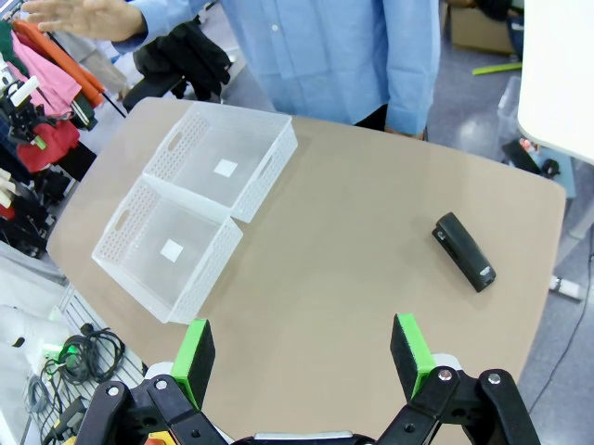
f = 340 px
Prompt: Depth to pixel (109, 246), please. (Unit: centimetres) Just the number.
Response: 65.9

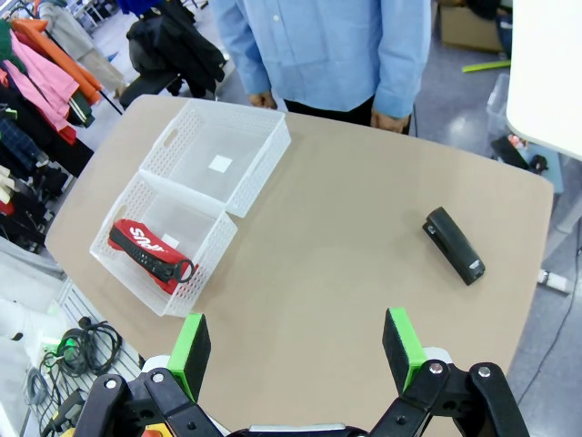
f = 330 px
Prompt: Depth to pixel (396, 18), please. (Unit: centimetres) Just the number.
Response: 46.3

